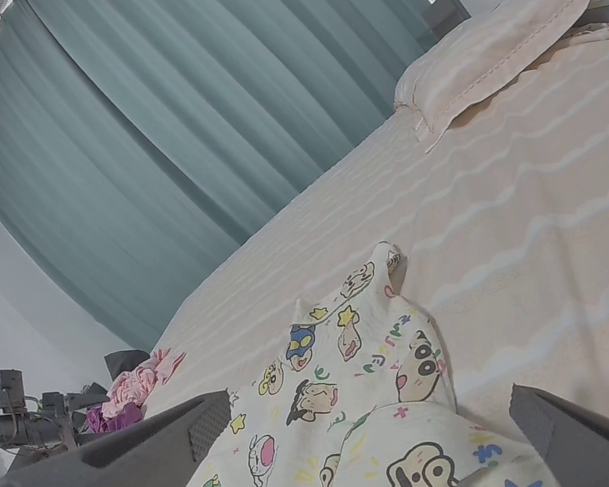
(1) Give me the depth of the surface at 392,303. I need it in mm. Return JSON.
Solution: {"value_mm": 242}
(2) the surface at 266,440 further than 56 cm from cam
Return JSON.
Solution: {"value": false}
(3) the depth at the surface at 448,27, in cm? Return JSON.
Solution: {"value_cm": 95.9}
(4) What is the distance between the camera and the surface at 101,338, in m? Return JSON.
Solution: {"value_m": 2.400}
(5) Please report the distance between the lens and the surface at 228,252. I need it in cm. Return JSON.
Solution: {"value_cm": 182.2}
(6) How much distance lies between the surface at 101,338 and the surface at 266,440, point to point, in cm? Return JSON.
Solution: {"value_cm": 286.9}
